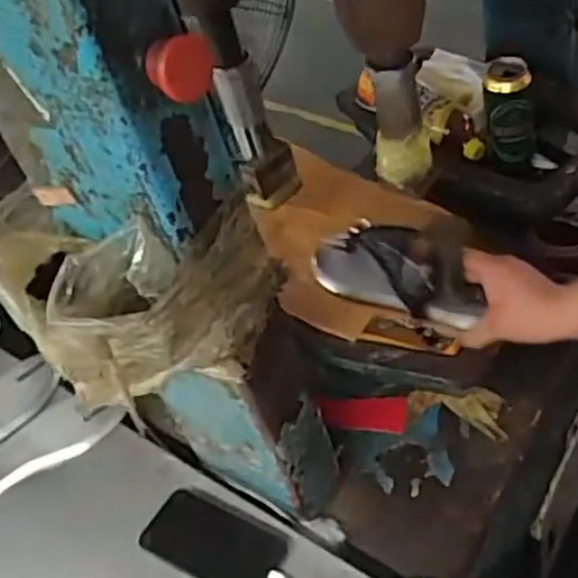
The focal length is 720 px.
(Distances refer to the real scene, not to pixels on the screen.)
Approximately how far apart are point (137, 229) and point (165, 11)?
14.8 centimetres

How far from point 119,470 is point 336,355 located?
306 mm

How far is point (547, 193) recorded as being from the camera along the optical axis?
876 millimetres

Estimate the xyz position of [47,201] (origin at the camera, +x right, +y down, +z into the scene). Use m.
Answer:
(-0.176, -0.069, 0.600)

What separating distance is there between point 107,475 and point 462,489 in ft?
1.358

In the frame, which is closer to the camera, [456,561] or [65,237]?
[65,237]

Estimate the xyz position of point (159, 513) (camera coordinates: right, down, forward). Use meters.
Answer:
(-0.128, 0.239, 0.832)

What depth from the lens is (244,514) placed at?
2.702 feet

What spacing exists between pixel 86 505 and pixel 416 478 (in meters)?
0.373

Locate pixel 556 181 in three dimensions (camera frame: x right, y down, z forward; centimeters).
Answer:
(34.6, -14.0, 87.7)

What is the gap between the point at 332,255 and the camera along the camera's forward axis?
2.750 ft

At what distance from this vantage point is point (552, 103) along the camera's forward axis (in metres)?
1.022

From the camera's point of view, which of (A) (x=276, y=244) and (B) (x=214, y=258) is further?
(A) (x=276, y=244)

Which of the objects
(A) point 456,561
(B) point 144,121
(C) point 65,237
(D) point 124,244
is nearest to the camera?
(B) point 144,121

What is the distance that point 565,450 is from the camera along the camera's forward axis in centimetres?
102.9

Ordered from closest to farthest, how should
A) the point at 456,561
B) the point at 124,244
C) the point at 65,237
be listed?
the point at 124,244
the point at 65,237
the point at 456,561

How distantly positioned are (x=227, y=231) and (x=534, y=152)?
1.949 ft

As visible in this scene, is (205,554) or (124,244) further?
(205,554)

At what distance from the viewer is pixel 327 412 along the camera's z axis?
3.036 feet

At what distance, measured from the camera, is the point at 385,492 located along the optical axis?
0.831 m

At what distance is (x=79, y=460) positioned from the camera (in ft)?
3.025

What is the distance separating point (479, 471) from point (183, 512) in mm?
331

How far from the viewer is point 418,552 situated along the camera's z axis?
779 mm
